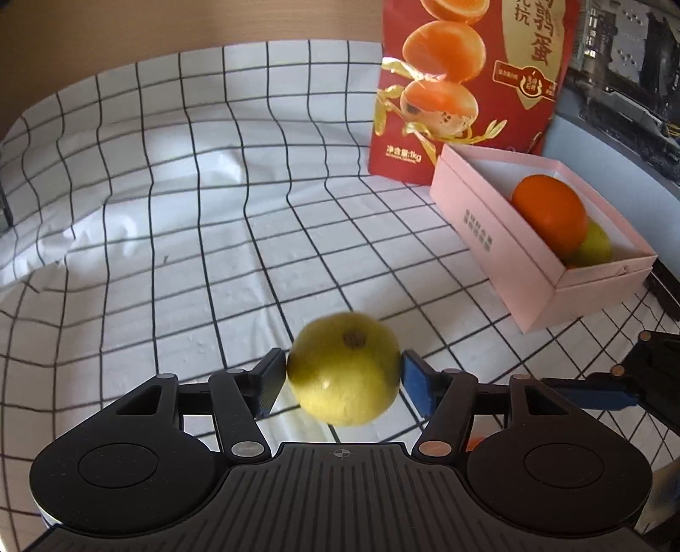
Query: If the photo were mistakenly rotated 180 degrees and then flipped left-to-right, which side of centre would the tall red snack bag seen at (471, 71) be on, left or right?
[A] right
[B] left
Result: A
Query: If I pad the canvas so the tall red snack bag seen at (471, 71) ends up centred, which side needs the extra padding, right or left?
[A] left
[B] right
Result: B
